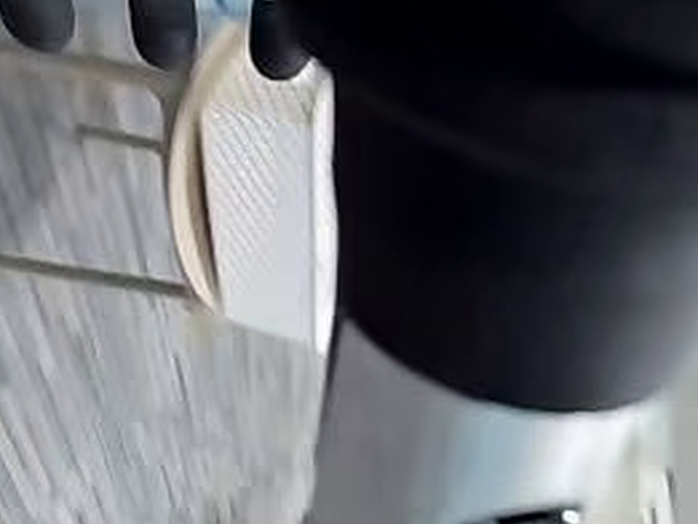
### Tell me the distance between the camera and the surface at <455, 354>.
6.9 cm

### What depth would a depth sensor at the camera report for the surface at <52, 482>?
153.3 cm

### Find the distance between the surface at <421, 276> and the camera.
6.6 cm

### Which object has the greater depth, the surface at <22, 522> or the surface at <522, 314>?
the surface at <22, 522>

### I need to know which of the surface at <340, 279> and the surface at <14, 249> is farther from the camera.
the surface at <14, 249>

